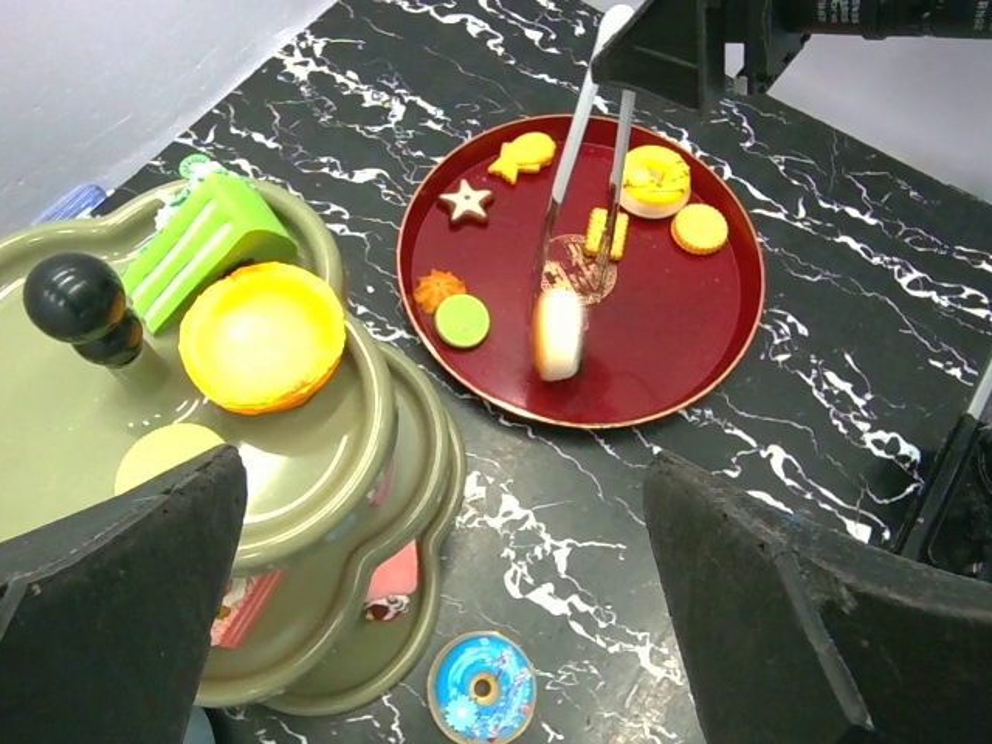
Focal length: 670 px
Consider two claims. First: the blue donut is farther from the lens than the black handle. Second: the black handle is farther from the lens than the blue donut. Which one is wrong, the first claim or the second claim?

the second claim

If a tape measure were stretched from the blue donut to the black handle, which way would it unroll in the image, left or right?

left

Suppose the blue donut is pushed on its right side, camera view. Does it slide toward the black handle?

yes

If someone wrongly assumed the black handle and the blue donut were equally far from the camera, would they underestimate or overestimate how big the black handle is compared with the blue donut?

overestimate

